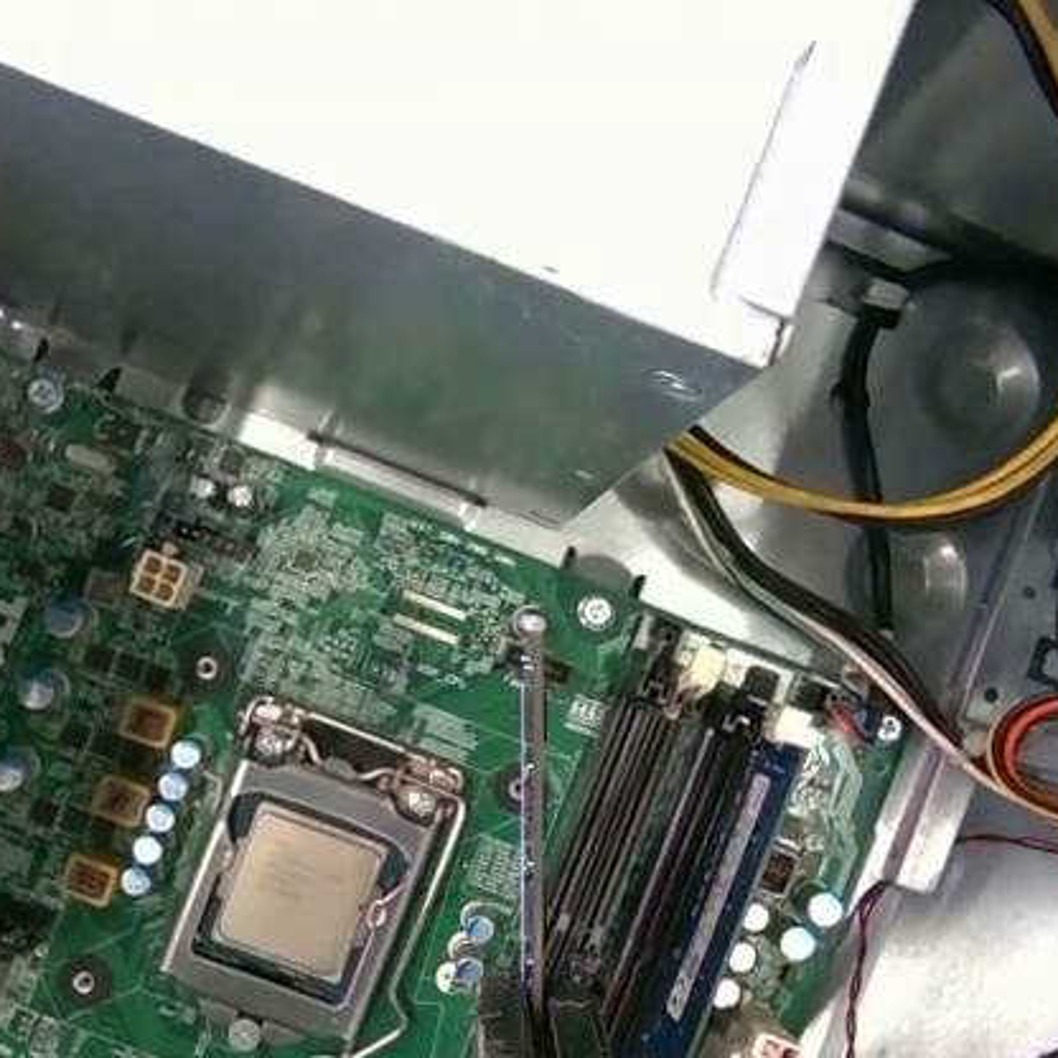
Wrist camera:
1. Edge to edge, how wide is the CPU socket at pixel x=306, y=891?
It measures about 46 mm.
